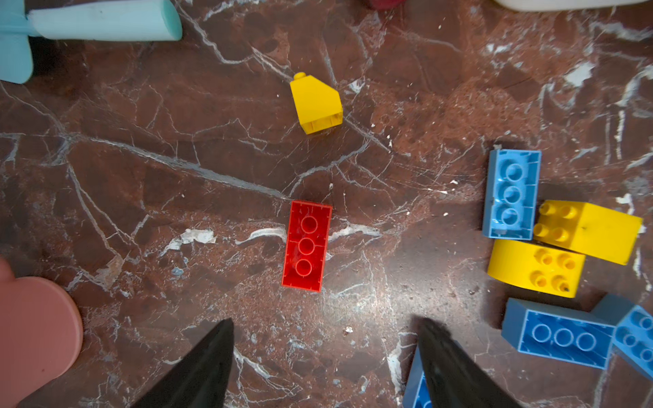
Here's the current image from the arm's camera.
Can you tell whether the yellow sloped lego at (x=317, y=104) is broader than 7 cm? no
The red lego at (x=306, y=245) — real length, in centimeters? roughly 6.4 cm
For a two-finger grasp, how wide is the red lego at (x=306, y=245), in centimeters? roughly 3.2 cm
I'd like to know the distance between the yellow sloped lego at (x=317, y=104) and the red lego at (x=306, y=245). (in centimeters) roughly 9.8 cm
